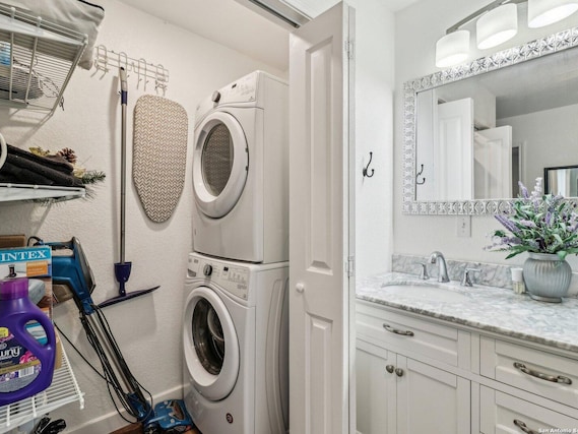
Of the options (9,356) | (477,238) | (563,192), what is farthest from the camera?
(477,238)

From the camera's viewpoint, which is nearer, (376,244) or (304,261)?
(304,261)

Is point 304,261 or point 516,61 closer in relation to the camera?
point 304,261

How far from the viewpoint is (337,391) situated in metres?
1.22

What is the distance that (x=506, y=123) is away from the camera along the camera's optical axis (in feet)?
5.52

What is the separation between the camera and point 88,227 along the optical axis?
5.82 ft

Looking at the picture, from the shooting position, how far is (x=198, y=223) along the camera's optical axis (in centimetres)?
190

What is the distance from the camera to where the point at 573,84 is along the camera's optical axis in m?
1.48

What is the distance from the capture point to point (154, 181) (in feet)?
6.51

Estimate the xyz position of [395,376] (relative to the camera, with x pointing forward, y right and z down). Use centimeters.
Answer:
(141, 48, 71)

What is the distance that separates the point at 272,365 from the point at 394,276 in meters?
0.92

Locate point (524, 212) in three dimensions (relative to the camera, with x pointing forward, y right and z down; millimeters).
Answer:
(1423, 1086, -19)

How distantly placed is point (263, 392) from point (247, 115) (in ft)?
4.33

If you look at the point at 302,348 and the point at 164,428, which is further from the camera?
the point at 164,428

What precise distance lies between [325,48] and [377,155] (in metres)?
0.94

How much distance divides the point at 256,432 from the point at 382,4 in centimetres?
258

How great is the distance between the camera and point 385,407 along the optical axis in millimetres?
1449

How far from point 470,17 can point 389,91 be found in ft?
1.90

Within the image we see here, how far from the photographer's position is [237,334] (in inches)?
58.5

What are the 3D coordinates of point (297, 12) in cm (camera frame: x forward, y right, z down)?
(140, 4, -90)

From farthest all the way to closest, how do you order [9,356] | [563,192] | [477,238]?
1. [477,238]
2. [563,192]
3. [9,356]

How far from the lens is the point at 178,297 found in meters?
2.10

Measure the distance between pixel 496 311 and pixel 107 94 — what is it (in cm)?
223
